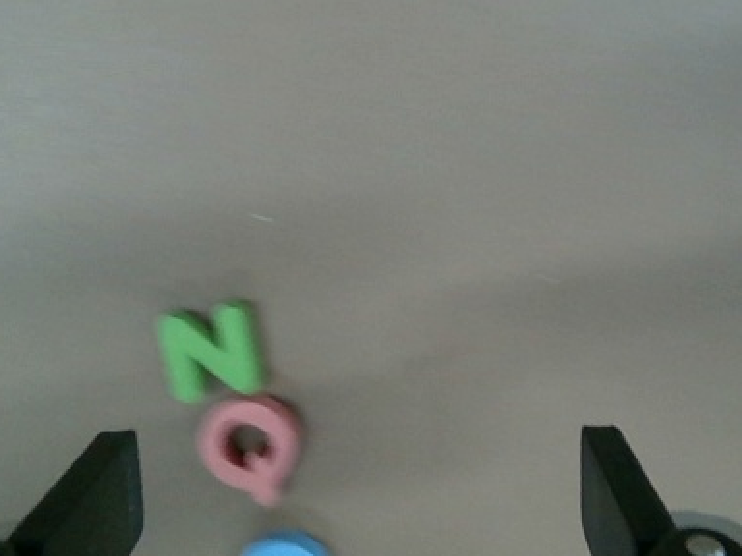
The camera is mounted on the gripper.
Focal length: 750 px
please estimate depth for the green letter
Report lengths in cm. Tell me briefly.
26 cm.
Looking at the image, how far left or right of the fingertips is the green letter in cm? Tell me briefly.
6 cm to the left.
